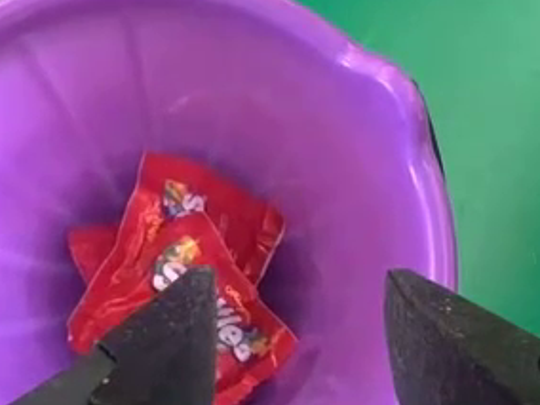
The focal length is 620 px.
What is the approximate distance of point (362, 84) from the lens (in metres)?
0.174

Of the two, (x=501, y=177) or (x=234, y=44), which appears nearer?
(x=234, y=44)

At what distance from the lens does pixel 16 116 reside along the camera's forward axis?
0.662 feet

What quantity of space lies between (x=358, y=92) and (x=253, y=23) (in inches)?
1.47

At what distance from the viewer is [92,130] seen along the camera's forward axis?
0.237m

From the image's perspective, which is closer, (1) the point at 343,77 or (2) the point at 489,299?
(1) the point at 343,77

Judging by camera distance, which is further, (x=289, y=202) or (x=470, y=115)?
(x=470, y=115)

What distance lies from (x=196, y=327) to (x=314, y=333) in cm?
16.3

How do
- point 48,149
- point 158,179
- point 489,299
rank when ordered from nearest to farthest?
1. point 48,149
2. point 158,179
3. point 489,299

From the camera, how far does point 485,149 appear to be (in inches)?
12.73

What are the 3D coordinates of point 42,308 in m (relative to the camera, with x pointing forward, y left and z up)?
(0.260, 0.097, -0.045)

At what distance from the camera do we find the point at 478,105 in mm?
327

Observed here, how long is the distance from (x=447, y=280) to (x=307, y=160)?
0.077 meters

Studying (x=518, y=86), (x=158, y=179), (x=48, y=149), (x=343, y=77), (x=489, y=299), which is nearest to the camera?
(x=343, y=77)

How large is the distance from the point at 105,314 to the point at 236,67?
0.104m

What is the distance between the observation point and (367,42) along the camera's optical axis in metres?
0.326

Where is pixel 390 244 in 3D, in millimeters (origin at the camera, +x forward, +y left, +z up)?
(193, -37, -13)

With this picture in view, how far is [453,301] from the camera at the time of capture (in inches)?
3.59

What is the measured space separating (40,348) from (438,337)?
20.3 centimetres

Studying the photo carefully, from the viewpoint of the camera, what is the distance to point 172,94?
0.226 meters

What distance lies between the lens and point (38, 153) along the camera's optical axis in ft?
0.741

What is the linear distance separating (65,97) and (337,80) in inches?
3.76

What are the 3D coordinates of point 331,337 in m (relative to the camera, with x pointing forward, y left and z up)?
(0.225, -0.022, -0.049)
